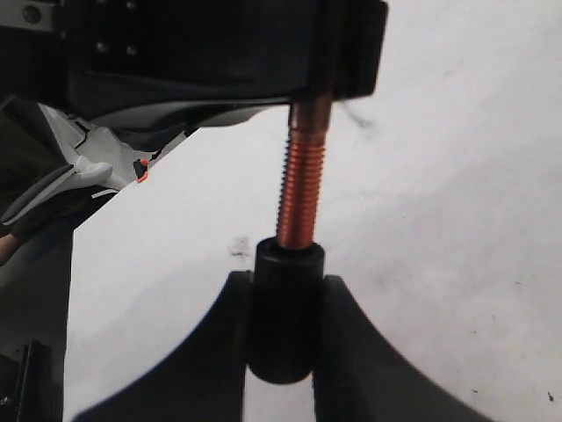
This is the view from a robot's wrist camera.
**Question:** The spot at (224, 81) vs the spot at (132, 364), which is nearer the lens?
[A] the spot at (224, 81) [B] the spot at (132, 364)
**Answer:** [A] the spot at (224, 81)

**Question:** The spot at (157, 307) vs the black sleeve @ (283, 338), which is nearer the lens?
[A] the spot at (157, 307) [B] the black sleeve @ (283, 338)
**Answer:** [B] the black sleeve @ (283, 338)

**Question:** The spot at (221, 207) vs the spot at (275, 55), which is nearer the lens?
[A] the spot at (275, 55) [B] the spot at (221, 207)
**Answer:** [A] the spot at (275, 55)

**Question:** What's the depth to the spot at (286, 73)?
[A] 8.3 cm [B] 3.8 cm [C] 1.8 cm
**Answer:** [A] 8.3 cm

**Question:** Estimate, in the real 3D scene, the distance from the spot at (221, 207) to the black sleeve @ (283, 338).
[A] 36.6 cm [B] 67.9 cm
**Answer:** [A] 36.6 cm

**Question:** What's the depth to the spot at (338, 34)?
[A] 8.4 cm [B] 5.3 cm
**Answer:** [A] 8.4 cm

